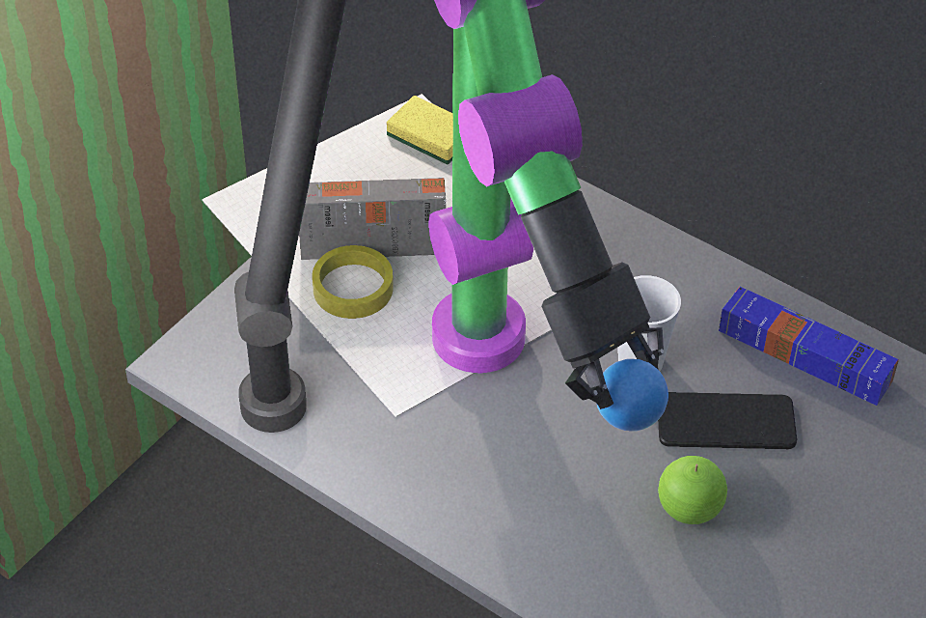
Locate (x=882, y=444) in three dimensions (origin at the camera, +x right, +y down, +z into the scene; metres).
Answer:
(0.456, 0.148, 2.089)

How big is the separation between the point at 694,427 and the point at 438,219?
362 mm

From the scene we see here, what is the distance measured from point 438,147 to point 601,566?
62.3 centimetres

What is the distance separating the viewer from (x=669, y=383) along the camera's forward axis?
7.032ft

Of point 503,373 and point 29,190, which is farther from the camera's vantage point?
point 29,190

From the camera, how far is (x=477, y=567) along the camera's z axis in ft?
6.491

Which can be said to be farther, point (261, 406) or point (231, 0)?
point (231, 0)

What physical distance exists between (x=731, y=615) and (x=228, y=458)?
1.213 metres

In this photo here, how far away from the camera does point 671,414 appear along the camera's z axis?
6.901 ft

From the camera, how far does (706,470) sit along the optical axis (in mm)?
1982

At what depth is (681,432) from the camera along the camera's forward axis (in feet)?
6.849

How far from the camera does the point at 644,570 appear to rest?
1.978m

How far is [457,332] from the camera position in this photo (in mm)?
2142

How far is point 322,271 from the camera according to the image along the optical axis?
2.230 metres

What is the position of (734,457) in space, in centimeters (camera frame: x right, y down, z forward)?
(29.4, 16.0, 207.6)

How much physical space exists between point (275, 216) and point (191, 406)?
1.109ft

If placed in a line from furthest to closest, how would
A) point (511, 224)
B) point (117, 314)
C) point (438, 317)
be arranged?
point (117, 314) > point (438, 317) > point (511, 224)

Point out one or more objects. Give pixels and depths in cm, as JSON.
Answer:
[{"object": "phone", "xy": [728, 421], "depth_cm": 209.8}]
